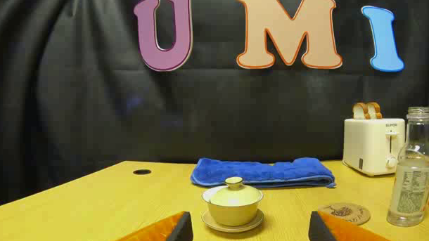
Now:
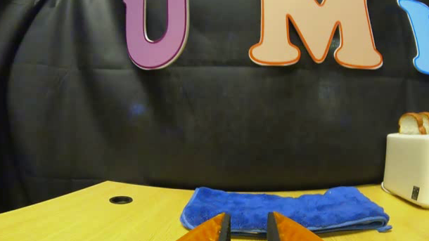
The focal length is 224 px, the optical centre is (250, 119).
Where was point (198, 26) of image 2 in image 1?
[199, 38]
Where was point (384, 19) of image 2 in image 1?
[348, 26]
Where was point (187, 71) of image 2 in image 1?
[190, 72]
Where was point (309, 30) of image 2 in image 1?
[282, 40]
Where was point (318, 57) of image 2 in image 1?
[288, 61]
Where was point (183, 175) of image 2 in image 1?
[187, 153]
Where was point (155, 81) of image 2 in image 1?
[165, 80]
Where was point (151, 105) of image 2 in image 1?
[163, 98]
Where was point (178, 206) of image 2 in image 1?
[186, 173]
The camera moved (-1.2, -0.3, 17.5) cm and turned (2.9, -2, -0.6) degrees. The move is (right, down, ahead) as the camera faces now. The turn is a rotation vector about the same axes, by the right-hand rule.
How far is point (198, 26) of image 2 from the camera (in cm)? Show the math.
Same point in image 1: (199, 38)
Lens distortion: too large to triangulate
Depth ~ 48.4 cm
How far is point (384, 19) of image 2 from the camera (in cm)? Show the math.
Same point in image 1: (348, 26)
Lens distortion: too large to triangulate
Depth ~ 47.4 cm
